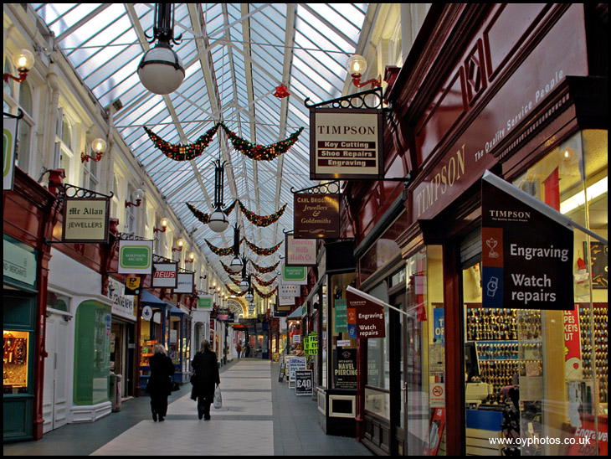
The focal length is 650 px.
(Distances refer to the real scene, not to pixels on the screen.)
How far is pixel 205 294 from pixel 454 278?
110 feet

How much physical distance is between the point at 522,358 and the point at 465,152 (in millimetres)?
2033

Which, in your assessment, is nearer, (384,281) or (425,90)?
(425,90)

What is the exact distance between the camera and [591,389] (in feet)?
11.9

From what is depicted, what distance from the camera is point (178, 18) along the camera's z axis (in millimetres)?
15594

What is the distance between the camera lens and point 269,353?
2603 inches

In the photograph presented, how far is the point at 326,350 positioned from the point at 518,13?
9764mm

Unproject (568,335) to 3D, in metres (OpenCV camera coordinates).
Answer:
(1.60, 0.65, 3.95)

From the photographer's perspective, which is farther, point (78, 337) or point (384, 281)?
point (78, 337)

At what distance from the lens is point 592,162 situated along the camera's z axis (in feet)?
12.1

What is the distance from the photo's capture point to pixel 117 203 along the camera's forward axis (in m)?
19.4

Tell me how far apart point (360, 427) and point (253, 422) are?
302 centimetres

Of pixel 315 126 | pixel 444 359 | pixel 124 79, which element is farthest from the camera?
pixel 124 79

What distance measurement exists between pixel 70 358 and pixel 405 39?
9.07 metres

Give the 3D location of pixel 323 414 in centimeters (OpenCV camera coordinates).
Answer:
(34, 350, 1228)

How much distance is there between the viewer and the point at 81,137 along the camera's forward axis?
15.2 m

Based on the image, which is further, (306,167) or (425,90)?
(306,167)

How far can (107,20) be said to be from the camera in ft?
46.5

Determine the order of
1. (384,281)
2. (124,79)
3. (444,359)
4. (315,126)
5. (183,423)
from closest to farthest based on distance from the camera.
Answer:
(444,359) < (315,126) < (384,281) < (183,423) < (124,79)

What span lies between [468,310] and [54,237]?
27.0 ft

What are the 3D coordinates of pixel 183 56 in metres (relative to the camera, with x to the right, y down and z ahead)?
(-3.17, -4.50, 16.84)

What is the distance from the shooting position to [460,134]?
19.2 ft

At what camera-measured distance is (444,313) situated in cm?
645
